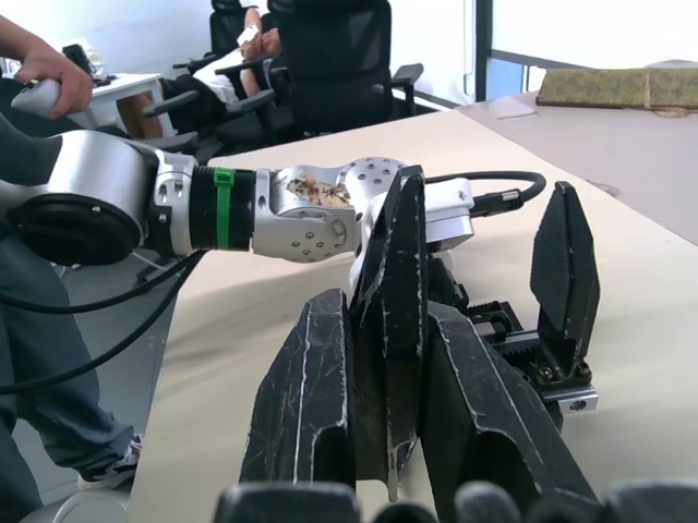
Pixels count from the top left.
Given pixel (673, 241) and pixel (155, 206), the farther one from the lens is pixel (673, 241).
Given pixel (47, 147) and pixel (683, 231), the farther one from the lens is pixel (683, 231).
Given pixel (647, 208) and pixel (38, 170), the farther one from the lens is pixel (647, 208).
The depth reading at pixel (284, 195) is 10.6 in.
